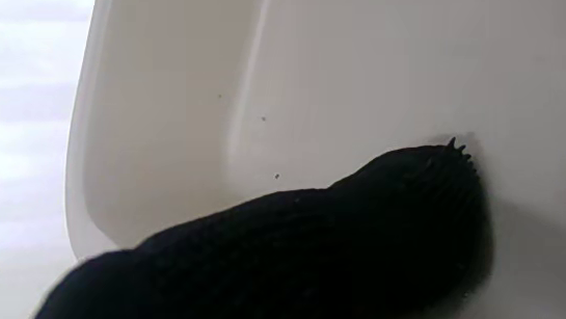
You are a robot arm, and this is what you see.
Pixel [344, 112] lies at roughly 140 mm from the camera.
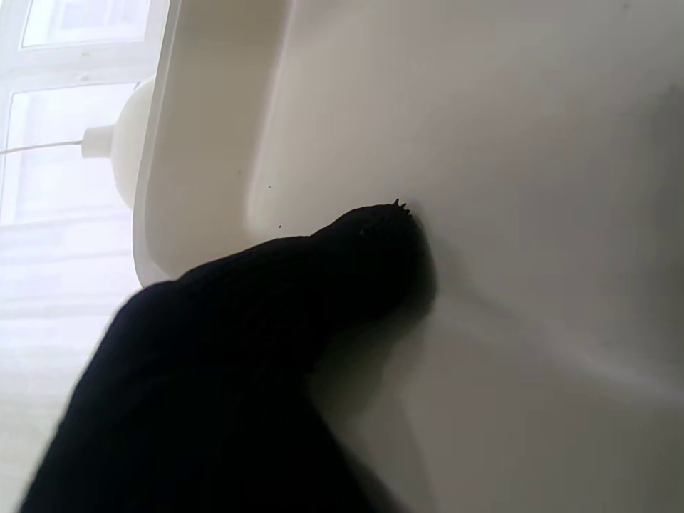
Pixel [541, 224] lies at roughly 99 mm from the camera.
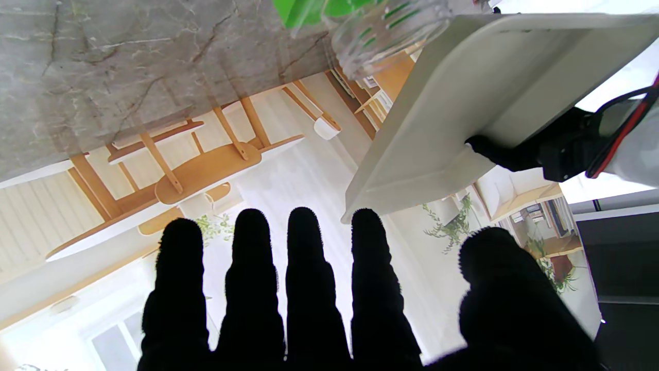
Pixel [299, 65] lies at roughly 504 mm from the camera.
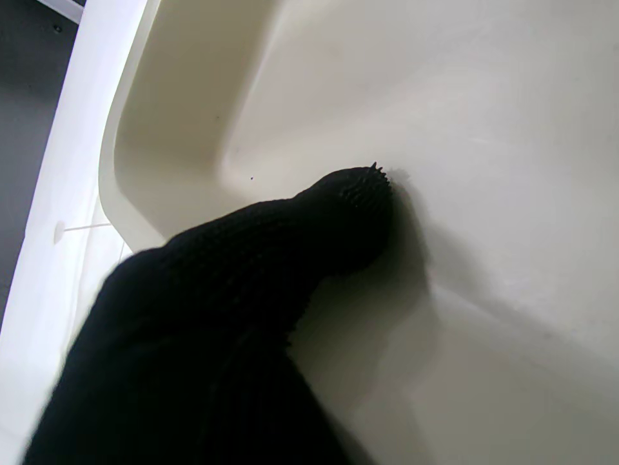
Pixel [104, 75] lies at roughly 662 mm from the camera.
